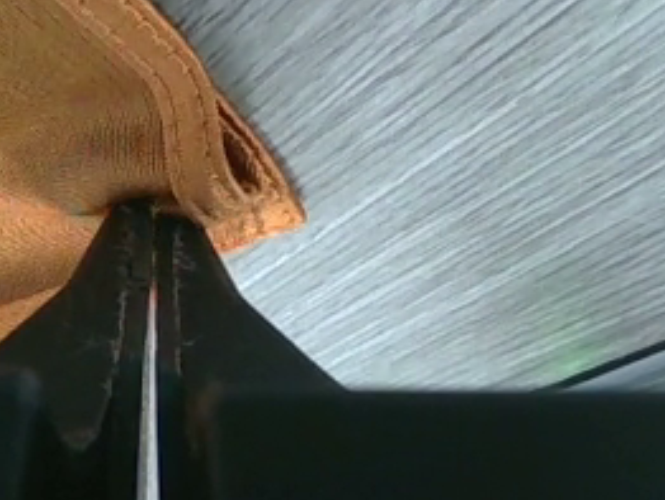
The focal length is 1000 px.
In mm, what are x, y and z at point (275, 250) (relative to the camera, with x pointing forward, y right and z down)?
(172, -10, 0)

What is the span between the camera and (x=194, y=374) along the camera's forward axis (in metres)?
0.09

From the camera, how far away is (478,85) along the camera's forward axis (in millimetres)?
137

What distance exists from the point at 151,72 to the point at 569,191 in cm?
7.1

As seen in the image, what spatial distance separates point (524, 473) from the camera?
36 millimetres

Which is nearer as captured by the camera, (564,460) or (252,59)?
(564,460)

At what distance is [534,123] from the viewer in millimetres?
146

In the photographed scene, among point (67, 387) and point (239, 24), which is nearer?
point (67, 387)

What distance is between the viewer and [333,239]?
0.561 feet

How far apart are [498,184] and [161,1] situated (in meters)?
0.07

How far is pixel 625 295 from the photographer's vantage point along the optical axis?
7.73 inches

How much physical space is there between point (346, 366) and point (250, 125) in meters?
0.09

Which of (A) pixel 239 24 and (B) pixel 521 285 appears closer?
(A) pixel 239 24

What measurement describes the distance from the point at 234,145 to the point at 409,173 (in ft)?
0.09

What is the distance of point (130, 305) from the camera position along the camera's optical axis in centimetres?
10.4

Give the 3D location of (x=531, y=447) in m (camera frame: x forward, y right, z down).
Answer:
(0.036, 0.007, 0.007)

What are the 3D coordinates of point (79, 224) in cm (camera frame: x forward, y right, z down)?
(15.7, -4.1, -0.4)

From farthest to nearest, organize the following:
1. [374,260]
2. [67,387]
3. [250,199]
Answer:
[374,260] > [250,199] > [67,387]

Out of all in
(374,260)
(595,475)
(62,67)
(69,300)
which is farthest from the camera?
(374,260)

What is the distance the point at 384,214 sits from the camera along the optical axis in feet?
0.54

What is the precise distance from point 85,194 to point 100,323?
5.8 centimetres

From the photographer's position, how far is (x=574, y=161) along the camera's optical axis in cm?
15.5
